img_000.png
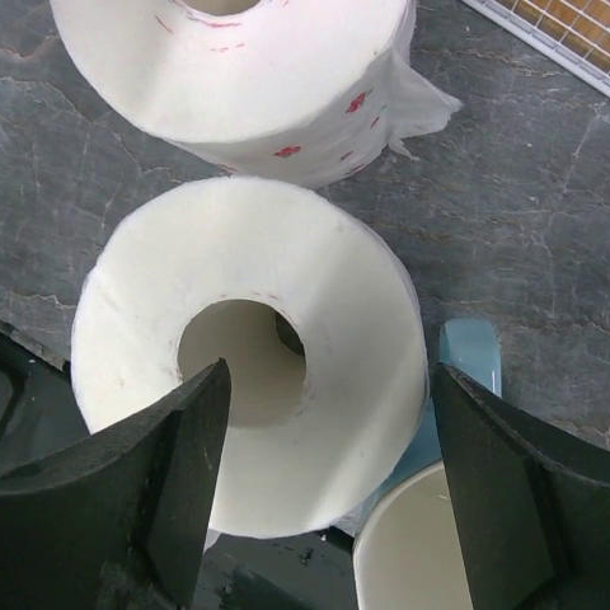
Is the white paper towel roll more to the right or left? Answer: left
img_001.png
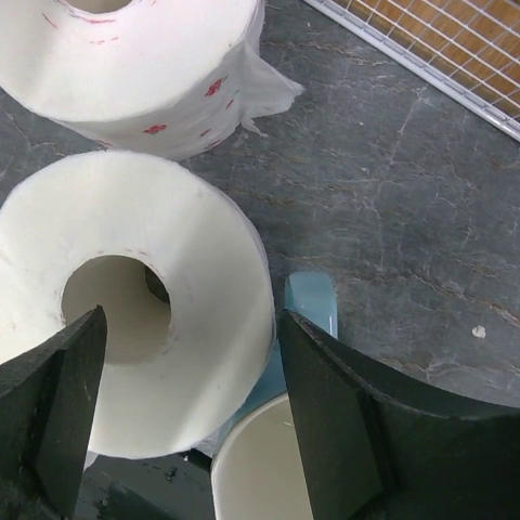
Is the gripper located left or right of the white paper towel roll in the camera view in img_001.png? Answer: right
